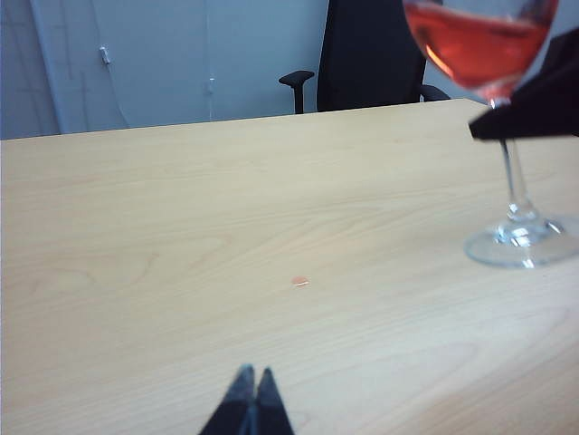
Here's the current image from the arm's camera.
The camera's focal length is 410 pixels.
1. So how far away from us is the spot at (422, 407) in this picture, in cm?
The camera is 25.6 cm from the spot at (422, 407).
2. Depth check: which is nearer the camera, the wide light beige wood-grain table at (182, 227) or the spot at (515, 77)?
The nearer one is the spot at (515, 77).
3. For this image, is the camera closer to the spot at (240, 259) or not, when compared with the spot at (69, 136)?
Yes
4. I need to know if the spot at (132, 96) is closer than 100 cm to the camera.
No
